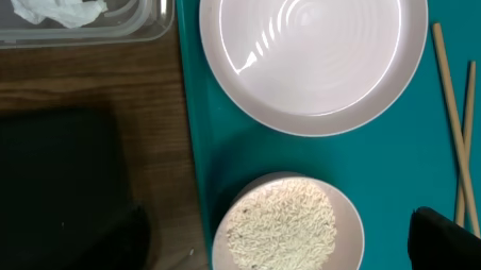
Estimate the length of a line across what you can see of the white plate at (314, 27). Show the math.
Physical size ≈ 18.7 cm
Edges: (200, 21), (427, 21)
Apparent size = 427 − 200 = 227 px
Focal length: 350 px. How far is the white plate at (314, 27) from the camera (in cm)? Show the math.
Distance = focal length × physical size ÷ apparent size = 350 × 18.7 ÷ 227 = 28.8 cm
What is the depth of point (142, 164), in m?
0.283
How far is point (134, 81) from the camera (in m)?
0.273
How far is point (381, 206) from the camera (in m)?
0.330
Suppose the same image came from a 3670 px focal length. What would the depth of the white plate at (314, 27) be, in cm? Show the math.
Distance = focal length × physical size ÷ apparent size = 3670 × 18.7 ÷ 227 = 302.3 cm
